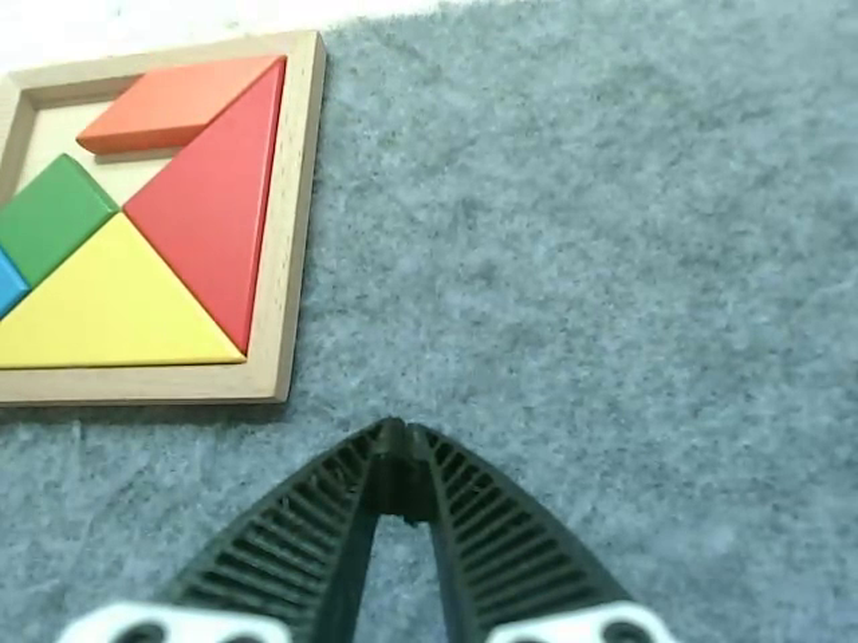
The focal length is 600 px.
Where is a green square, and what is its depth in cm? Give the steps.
Pixel: (48, 220)
Edge pixels: (8, 256), (92, 179)
Size in pixels = sqrt((92 - 8)**2 + (256 - 179)**2) = 114 px
Physical size ~ 3.5 cm
Depth = focal length * physical size / size in pixels = 600 * 3.5 / 114 = 18.4 cm
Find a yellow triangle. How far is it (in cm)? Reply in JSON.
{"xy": [111, 308], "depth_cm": 17.5}
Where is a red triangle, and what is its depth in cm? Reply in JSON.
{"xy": [201, 210], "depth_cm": 17.9}
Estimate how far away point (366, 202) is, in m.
0.18
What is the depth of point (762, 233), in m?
0.15
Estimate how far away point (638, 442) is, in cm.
14.5
